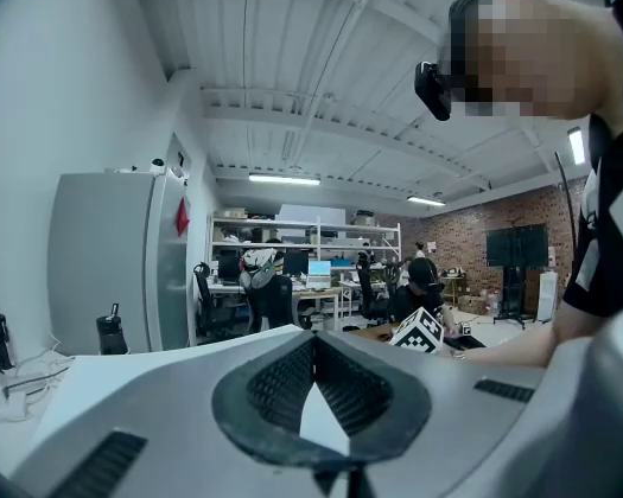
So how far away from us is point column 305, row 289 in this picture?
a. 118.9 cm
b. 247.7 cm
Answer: b.
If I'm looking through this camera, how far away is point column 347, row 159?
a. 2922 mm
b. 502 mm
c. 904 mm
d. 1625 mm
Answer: a.
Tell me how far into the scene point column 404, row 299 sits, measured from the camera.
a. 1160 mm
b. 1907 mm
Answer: a.
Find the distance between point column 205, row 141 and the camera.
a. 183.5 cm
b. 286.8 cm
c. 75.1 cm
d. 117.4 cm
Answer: a.
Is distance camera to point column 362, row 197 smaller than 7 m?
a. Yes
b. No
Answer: a.
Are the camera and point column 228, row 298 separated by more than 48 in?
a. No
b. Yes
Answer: b.
